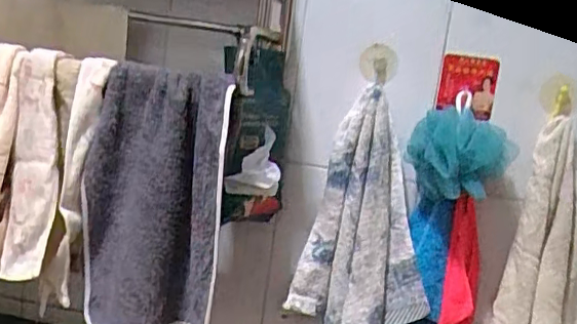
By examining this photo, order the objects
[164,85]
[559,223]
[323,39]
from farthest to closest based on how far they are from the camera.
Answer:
[323,39]
[559,223]
[164,85]

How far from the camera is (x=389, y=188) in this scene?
81.5 centimetres

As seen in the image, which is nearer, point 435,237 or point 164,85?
point 164,85

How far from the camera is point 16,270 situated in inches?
28.59

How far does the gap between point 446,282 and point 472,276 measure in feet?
0.151

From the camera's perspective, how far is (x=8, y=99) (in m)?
0.731

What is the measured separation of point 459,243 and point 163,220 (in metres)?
0.393

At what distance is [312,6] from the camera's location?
0.848 meters

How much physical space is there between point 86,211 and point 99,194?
27 mm

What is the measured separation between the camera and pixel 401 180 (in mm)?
824

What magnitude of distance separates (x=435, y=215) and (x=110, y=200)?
1.397 ft

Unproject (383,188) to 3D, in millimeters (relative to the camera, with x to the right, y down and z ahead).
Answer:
(128, 35, 810)

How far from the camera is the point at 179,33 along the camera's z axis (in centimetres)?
81.3

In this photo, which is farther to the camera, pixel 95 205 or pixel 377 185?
pixel 377 185

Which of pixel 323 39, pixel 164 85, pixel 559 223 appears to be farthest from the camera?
pixel 323 39

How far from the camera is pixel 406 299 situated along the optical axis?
0.824 meters

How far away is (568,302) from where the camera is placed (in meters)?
0.795

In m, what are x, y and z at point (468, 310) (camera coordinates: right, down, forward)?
(0.246, 0.203, 0.822)

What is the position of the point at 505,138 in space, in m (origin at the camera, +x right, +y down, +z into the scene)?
(0.280, -0.030, 0.777)

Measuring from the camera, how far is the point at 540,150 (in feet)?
2.599

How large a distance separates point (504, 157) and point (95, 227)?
0.518m

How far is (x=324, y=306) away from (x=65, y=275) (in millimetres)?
346
